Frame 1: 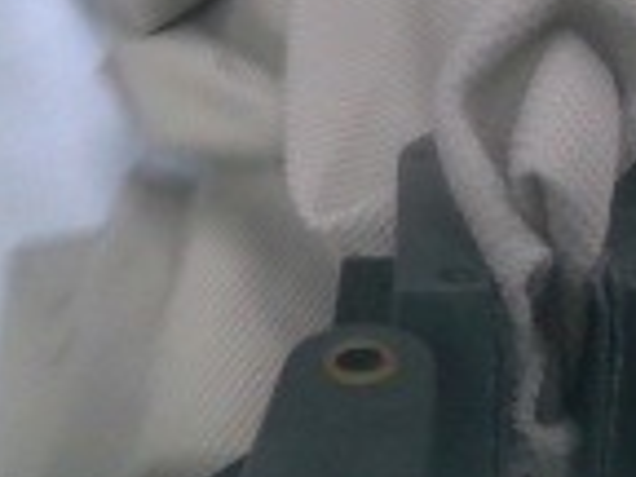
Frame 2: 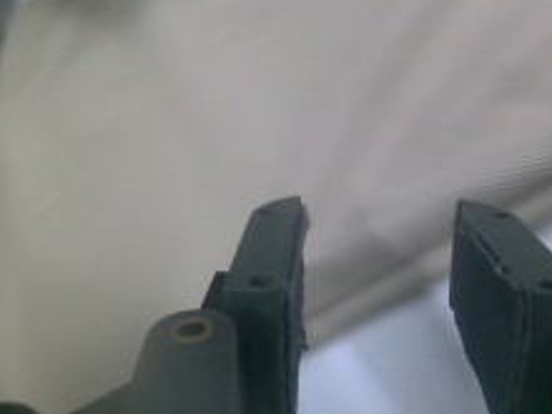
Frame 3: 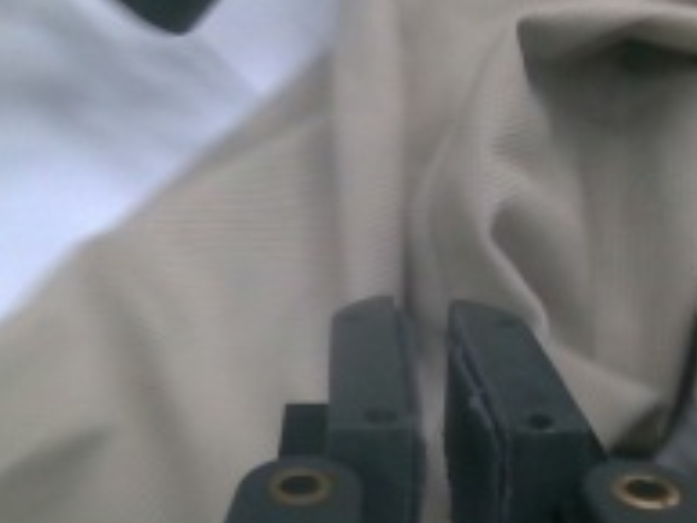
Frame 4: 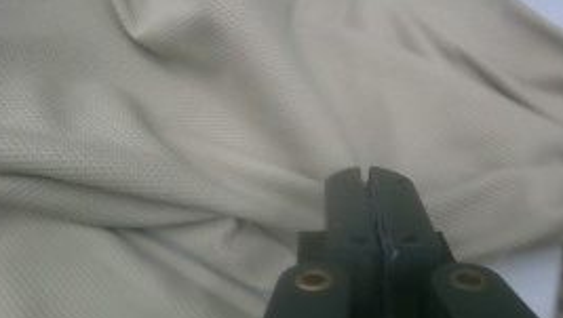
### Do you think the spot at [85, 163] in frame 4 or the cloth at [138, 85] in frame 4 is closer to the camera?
Between the spot at [85, 163] in frame 4 and the cloth at [138, 85] in frame 4, the lens is nearest to the spot at [85, 163] in frame 4.

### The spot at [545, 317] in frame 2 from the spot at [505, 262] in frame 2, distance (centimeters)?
A string stretched from the spot at [545, 317] in frame 2 to the spot at [505, 262] in frame 2 would measure 1.0 centimetres.

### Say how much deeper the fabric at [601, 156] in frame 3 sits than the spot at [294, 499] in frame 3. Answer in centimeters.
Measured from the camera, the fabric at [601, 156] in frame 3 sits behind the spot at [294, 499] in frame 3 by 7.2 centimetres.

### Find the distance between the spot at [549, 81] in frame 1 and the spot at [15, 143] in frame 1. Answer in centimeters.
A string stretched from the spot at [549, 81] in frame 1 to the spot at [15, 143] in frame 1 would measure 12.1 centimetres.

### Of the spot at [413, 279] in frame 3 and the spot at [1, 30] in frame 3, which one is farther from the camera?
In terms of distance to the camera, between the spot at [1, 30] in frame 3 and the spot at [413, 279] in frame 3 the larger belongs to the spot at [1, 30] in frame 3.

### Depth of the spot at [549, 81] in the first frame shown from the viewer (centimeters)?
From where the picture was taken, the spot at [549, 81] in the first frame shown is about 8.6 centimetres away.

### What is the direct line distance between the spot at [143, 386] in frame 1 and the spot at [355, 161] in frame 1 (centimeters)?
distance from the spot at [143, 386] in frame 1 to the spot at [355, 161] in frame 1 is roughly 4.7 centimetres

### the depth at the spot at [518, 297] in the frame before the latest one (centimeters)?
The distance from the camera to the spot at [518, 297] in the frame before the latest one comes out to 10.2 centimetres.

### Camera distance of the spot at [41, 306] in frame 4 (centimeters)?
The estimated depth of the spot at [41, 306] in frame 4 from the camera is 10.2 centimetres.

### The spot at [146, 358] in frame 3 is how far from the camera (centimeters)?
The picture puts the spot at [146, 358] in frame 3 at a depth of 11.5 centimetres.

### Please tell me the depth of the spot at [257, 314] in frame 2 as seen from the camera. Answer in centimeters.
Relative to the camera, the spot at [257, 314] in frame 2 sits at a depth of 7.0 centimetres.

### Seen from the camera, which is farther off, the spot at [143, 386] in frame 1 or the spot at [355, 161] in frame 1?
As for the spot at [143, 386] in frame 1 and the spot at [355, 161] in frame 1, the farther away is the spot at [143, 386] in frame 1.

